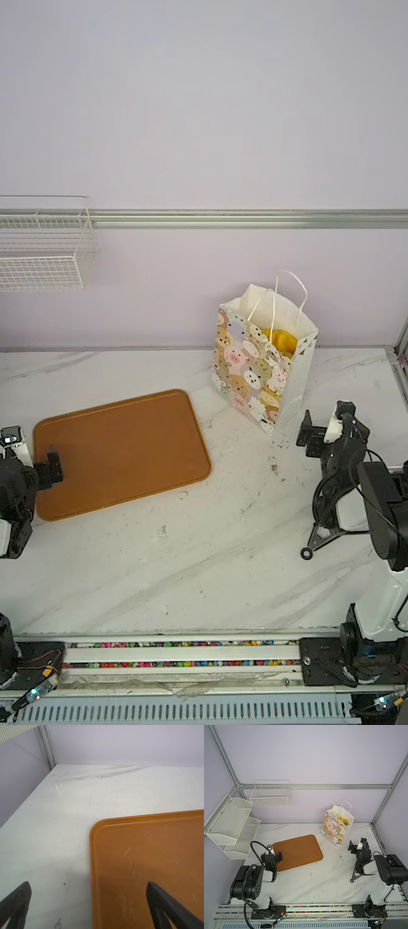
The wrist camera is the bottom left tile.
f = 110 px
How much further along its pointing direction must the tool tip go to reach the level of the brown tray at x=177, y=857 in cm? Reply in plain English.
Along the gripper's pointing direction, the brown tray at x=177, y=857 lies ahead of the fingertips by 6.1 cm.
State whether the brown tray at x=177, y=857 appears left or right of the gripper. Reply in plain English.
In the photo, the brown tray at x=177, y=857 is found to the right of the gripper.
